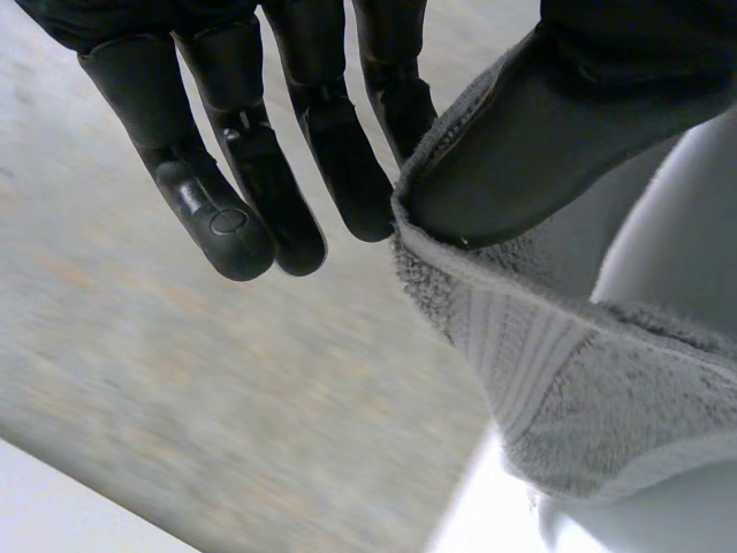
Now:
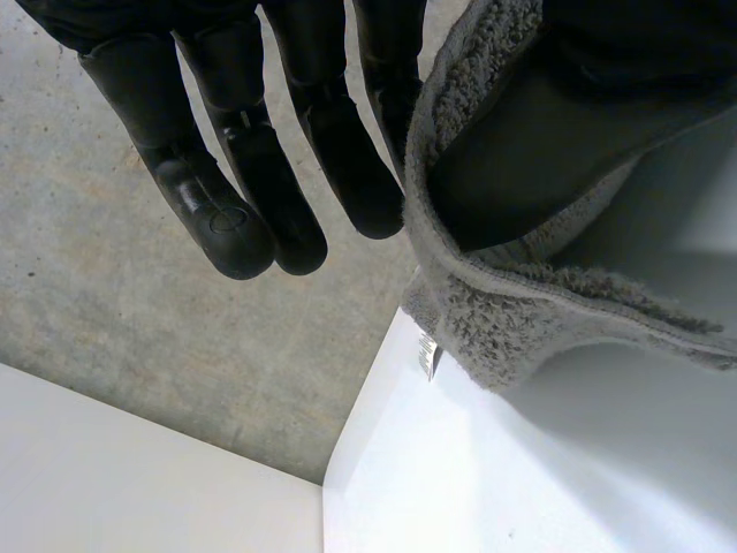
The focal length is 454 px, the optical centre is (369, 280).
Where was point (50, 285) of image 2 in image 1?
[127, 396]
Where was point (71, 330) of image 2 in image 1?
[140, 444]
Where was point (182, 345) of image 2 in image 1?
[250, 470]
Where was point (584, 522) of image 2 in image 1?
out of view
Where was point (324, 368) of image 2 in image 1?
[397, 509]
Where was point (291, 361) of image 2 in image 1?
[363, 499]
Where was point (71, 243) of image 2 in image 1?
[154, 355]
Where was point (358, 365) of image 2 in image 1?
[435, 510]
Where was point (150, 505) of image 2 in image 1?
out of view
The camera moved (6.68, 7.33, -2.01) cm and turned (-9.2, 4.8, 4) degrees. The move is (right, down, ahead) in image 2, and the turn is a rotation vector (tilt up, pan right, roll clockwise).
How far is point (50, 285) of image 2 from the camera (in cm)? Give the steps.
Same point in image 1: (127, 396)
Lens distortion: small
Corrected for the turn = (127, 396) rotated by (9.2, -4.8, -4) degrees = (91, 343)
Parallax in y = 343 - 285 = 58 px
Pixels from centre = 343 - 280 = 63 px
Depth = (focal length · move down - pixels from centre · move ahead) / parallax = (454 · 7.33 - 63 · (-2.01)) / 58 = (3327.82 - (-126.63)) / 58 = 3454.45 / 58 = 59.6 cm
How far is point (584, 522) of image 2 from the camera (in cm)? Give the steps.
Same point in image 1: out of view, so can't triangulate
Depth ≈ 16.6 cm
